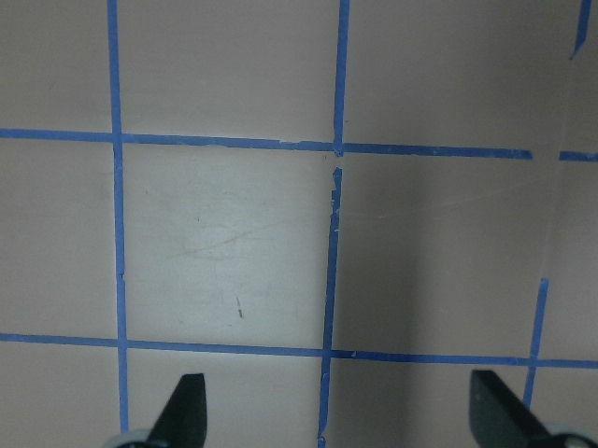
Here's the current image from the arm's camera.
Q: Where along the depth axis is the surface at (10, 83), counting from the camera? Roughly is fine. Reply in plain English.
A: 0.46 m, roughly.
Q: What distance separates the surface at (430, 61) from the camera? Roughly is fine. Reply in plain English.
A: Looks like 0.45 m.
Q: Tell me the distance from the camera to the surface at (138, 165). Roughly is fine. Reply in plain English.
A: Looks like 0.47 m.
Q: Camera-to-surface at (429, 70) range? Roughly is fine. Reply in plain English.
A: Around 0.45 m.
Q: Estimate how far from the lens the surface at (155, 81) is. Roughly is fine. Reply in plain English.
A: 0.46 m, roughly.
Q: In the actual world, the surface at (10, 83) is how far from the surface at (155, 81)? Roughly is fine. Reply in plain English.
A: It comes to 0.16 m.
